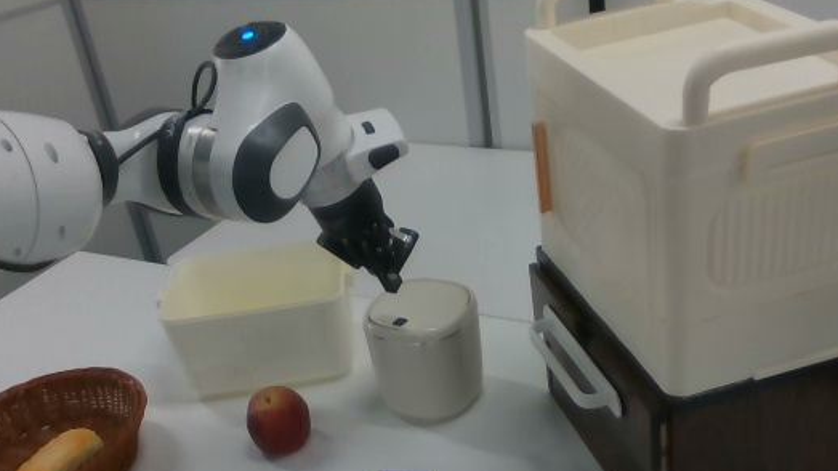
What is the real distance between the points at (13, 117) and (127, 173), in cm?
21.0
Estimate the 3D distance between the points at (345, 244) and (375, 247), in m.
0.034
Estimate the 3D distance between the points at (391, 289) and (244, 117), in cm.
33.1
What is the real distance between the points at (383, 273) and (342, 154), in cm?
18.9
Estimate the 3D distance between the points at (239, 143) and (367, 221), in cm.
20.8
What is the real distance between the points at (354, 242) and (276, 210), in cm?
20.5
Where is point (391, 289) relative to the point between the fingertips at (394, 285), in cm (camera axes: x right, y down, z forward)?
-0.3, 0.5, -1.4
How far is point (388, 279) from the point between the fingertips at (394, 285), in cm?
2.7
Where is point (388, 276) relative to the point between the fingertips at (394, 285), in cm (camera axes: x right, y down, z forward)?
-0.6, -0.9, -2.8
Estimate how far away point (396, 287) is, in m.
1.134
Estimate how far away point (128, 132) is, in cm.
88.1
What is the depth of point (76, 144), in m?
0.681
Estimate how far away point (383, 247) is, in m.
1.065
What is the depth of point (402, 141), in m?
0.972
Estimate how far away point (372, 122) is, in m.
0.985
